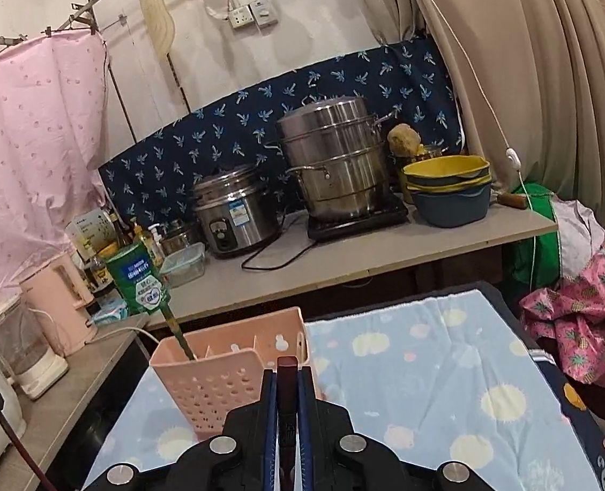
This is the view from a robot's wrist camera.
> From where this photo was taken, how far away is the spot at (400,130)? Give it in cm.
93.8 centimetres
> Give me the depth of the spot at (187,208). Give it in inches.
52.3 inches
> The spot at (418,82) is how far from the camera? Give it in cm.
101.2 centimetres
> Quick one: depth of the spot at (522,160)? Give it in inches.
39.1 inches
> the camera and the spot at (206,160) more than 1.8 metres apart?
no
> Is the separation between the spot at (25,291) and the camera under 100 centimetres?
yes
